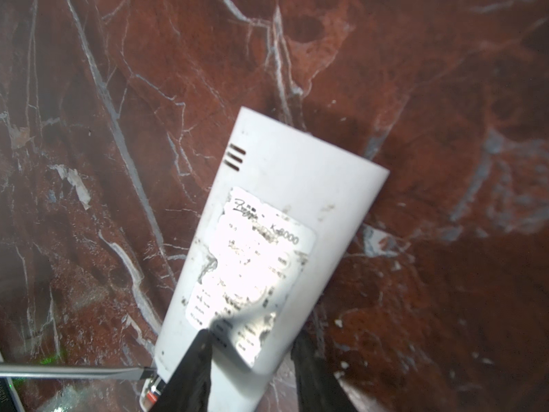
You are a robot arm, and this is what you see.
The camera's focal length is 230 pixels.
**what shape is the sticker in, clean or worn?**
The sticker is worn, with dark smudges and scuffed patches on it.

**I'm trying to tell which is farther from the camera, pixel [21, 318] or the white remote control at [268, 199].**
pixel [21, 318]

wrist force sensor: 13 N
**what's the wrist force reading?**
The wrist force sensor reads 13 N.

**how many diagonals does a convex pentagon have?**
Five diagonals

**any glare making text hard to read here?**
Yes, bright glare washes out part of the label, so most of its small print is hard to read.

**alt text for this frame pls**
A robot gripper reaches toward a white handheld device with a worn label on a reddish-brown veined stone surface.

